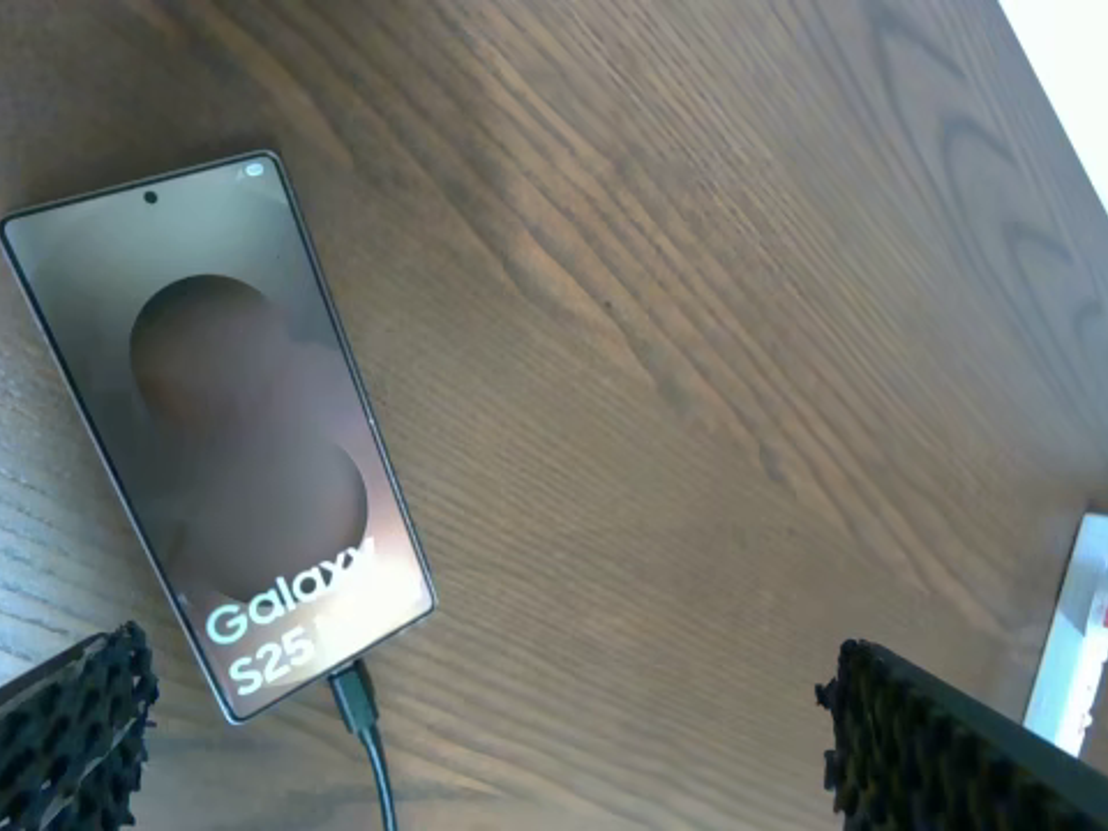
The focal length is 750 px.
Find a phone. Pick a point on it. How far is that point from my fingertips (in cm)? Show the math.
Where the fingertips would meet: at (499, 683), depth ≈ 9.5 cm
Phone: at (165, 264), depth ≈ 21.1 cm
Ahead = object depth - fingertip depth = 21.1 - 9.5 = 11.6 cm
Right of the fingertips ≈ -9.6 cm
Down from the fingertips ≈ -7.7 cm
Total distance = sqrt(ahead^2 + right^2 + down^2) = sqrt(11.6^2 + (-9.6)^2 + (-7.7)^2) = 16.9 cm
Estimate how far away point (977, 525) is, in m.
0.520
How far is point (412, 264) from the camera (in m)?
0.265
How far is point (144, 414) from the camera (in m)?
0.211
